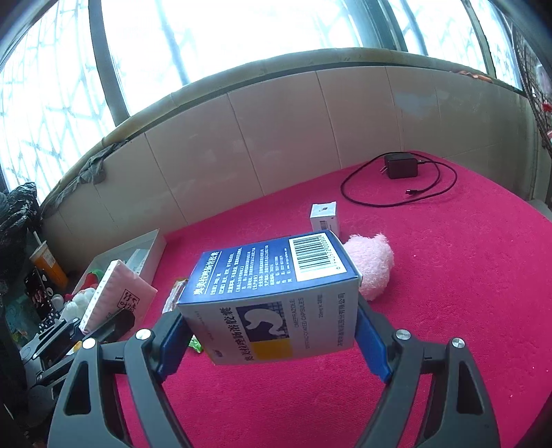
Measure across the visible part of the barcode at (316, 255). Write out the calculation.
True span ~ 2.0 cm
Edge pixels: (293, 260), (335, 251)
Span in the image = sqrt((335 - 293)**2 + (260 - 251)**2) = 43 px
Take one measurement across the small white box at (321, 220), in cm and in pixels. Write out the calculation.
True span ~ 3.4 cm
Edge pixels: (311, 222), (337, 219)
Span in the image = sqrt((337 - 311)**2 + (222 - 219)**2) = 26 px
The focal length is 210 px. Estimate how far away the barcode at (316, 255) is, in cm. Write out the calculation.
Distance from the camera = focal length * true span / span in the image = 210 * 2.0 / 43 = 9.8 cm
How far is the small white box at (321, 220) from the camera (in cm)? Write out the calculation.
Distance from the camera = focal length * true span / span in the image = 210 * 3.4 / 26 = 27.5 cm
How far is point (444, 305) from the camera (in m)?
0.153
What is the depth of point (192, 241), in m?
0.425
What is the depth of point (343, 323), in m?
0.086
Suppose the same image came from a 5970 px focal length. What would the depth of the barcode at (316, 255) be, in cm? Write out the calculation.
Distance from the camera = focal length * true span / span in the image = 5970 * 2.0 / 43 = 277.7 cm
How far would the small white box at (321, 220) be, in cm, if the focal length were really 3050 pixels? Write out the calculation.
Distance from the camera = focal length * true span / span in the image = 3050 * 3.4 / 26 = 398.8 cm
